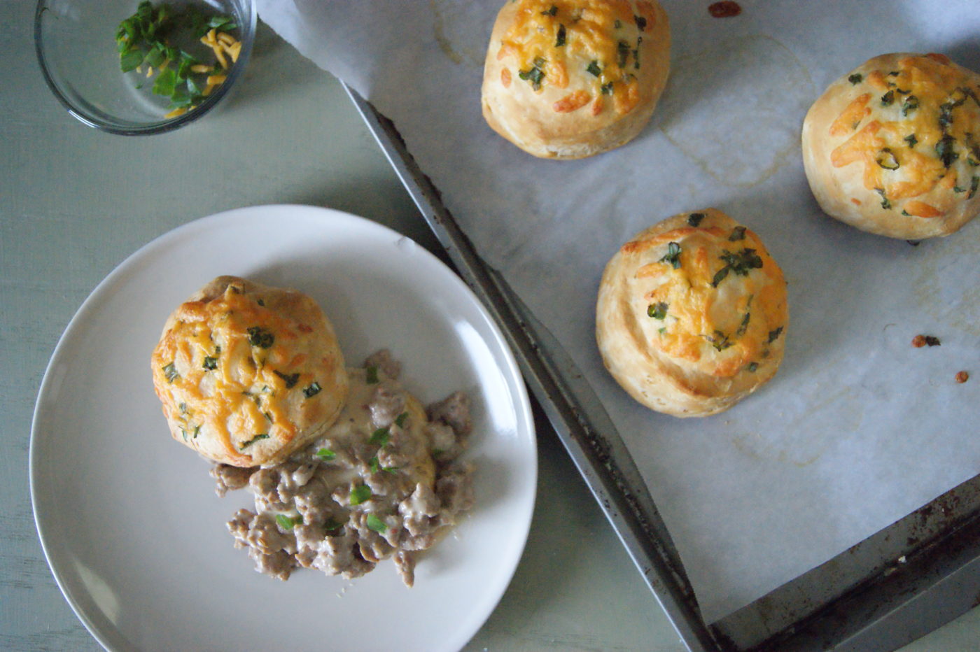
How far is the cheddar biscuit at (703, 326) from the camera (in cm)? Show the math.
Endpoints: (691, 211), (691, 417)
Actual size ≈ 9.4 cm
Size in pixels = 417 − 211 = 206 px
Focal length ≈ 900 px
Distance = focal length × actual size / size in pixels = 900 × 9.4 / 206 = 41.1 cm
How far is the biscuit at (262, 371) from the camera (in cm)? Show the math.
Endpoints: (151, 373), (347, 373)
Actual size ≈ 9.0 cm
Size in pixels = 347 − 151 = 196 px
Distance = focal length × actual size / size in pixels = 900 × 9.0 / 196 = 41.3 cm
